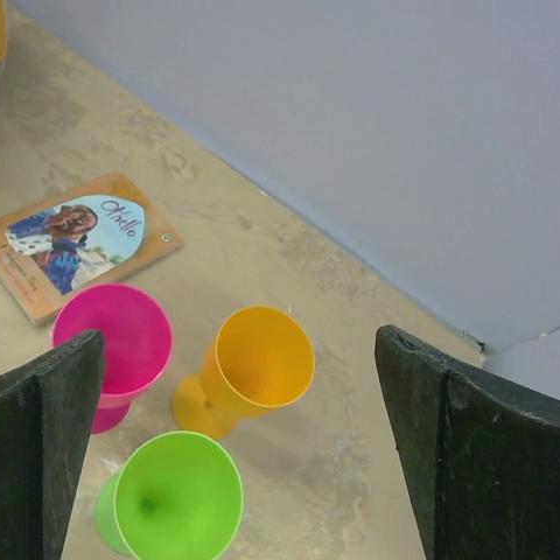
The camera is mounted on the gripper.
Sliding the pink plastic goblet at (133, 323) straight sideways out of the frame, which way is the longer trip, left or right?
Right.

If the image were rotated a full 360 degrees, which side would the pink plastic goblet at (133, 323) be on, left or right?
Left.

